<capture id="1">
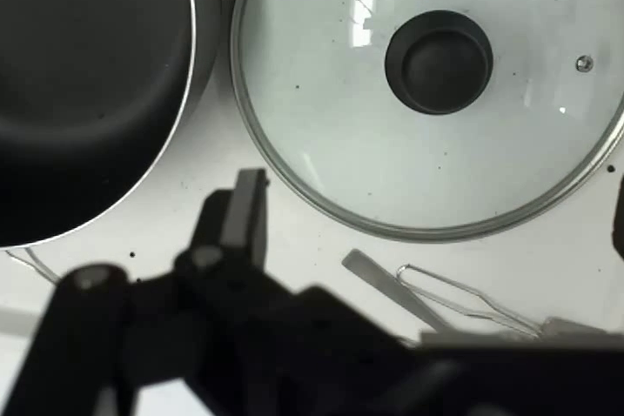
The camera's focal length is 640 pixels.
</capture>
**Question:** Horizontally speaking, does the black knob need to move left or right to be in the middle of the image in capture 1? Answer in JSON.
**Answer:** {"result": "left"}

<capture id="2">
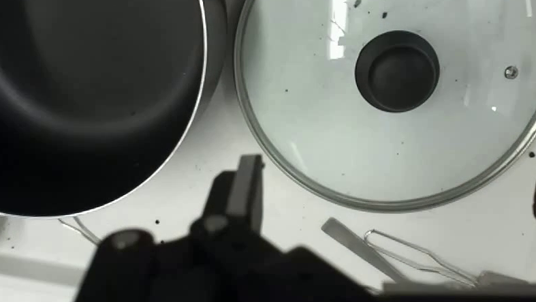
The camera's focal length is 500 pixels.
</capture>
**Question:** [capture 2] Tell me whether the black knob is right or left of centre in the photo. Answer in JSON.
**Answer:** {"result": "right"}

